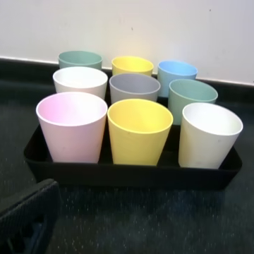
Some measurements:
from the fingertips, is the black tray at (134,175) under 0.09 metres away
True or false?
false
